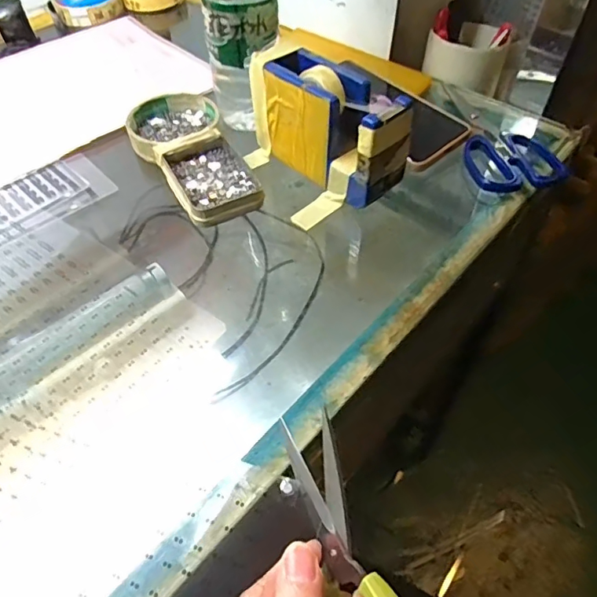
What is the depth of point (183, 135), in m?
0.45
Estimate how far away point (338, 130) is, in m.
0.37
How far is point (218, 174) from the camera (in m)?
0.40
